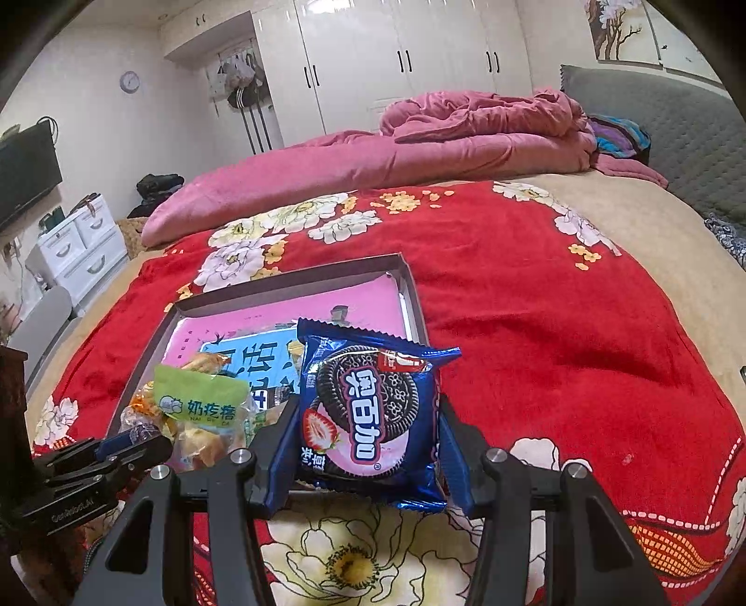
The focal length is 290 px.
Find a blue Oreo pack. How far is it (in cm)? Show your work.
Position in the image: (369, 388)
Opposite edges: (300, 408), (437, 422)
Apparent size = √((437 − 300)² + (422 − 408)²) = 138 px
Real size ≈ 5.0 cm
Depth = focal length × real size / apparent size = 290 × 5.0 / 138 = 10.5 cm
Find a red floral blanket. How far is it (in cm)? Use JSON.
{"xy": [583, 365], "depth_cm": 18.9}
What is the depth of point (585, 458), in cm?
12.6
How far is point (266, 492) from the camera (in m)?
0.07
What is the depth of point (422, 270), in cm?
30.1
